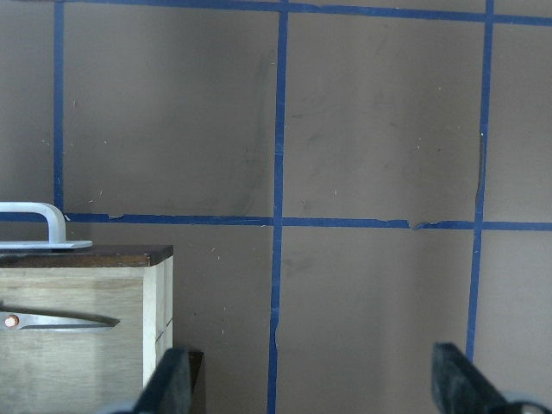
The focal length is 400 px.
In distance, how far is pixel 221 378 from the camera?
47.2 centimetres

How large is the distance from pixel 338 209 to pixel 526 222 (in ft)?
0.750

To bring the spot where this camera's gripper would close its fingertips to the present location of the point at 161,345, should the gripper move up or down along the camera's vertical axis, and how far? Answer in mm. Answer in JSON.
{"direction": "down", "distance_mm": 48}

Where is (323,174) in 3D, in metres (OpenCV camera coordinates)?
(0.053, -0.039, 0.460)

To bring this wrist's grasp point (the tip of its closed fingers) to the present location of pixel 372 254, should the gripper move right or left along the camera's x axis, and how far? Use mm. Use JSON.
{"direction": "right", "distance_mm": 99}

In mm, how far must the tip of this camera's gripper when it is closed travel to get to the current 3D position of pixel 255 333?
324

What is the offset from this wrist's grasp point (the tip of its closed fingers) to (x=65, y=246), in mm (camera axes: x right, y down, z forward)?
(-166, -30, 130)

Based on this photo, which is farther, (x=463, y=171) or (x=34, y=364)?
(x=463, y=171)

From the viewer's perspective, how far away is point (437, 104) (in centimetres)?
46.1

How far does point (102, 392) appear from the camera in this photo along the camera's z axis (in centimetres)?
33.5

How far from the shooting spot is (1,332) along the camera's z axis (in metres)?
0.330

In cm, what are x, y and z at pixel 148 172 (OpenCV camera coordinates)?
(-14.4, -4.1, 44.9)

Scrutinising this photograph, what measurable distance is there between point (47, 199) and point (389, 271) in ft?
1.306

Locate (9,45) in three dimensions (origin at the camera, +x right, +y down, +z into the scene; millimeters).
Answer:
(-290, -177, 429)

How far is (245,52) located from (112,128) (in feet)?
0.556

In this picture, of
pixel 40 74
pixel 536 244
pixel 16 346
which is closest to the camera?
pixel 16 346

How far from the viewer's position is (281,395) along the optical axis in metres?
0.477

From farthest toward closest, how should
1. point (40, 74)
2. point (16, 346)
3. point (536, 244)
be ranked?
1. point (536, 244)
2. point (40, 74)
3. point (16, 346)

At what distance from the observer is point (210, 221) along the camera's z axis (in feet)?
1.500

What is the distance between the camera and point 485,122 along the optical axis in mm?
466

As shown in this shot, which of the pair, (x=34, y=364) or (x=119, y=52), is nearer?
(x=34, y=364)

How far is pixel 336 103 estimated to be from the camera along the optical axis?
455 mm

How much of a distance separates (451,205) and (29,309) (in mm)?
443

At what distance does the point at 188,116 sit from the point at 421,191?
0.921 feet

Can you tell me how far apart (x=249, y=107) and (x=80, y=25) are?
0.662 feet

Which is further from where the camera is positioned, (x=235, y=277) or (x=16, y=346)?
(x=235, y=277)

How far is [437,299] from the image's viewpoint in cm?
48.0
